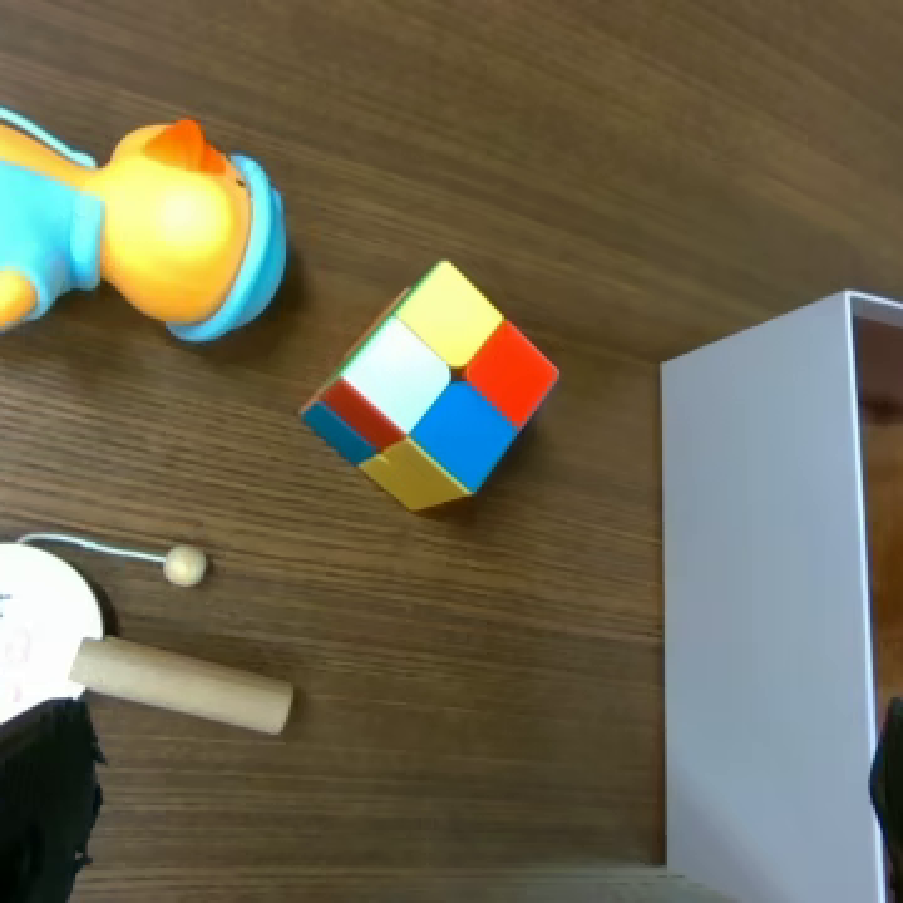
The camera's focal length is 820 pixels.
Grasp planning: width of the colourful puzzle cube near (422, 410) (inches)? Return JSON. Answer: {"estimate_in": 2.0}
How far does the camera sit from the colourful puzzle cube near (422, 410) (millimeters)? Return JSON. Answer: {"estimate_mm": 227}
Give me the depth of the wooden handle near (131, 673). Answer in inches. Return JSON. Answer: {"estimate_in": 8.5}
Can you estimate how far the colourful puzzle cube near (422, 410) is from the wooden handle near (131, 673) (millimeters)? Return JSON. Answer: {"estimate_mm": 105}
